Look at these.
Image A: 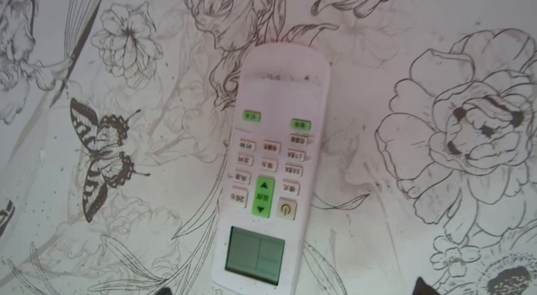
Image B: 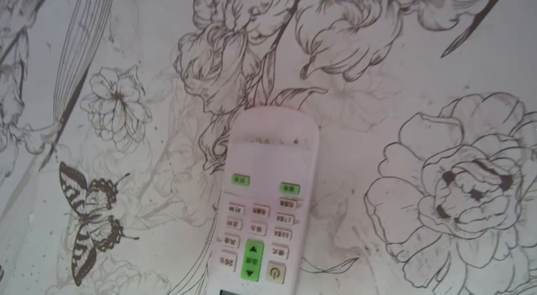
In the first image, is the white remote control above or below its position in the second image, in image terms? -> above
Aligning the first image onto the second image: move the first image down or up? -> down
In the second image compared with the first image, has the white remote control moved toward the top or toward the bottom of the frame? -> toward the bottom
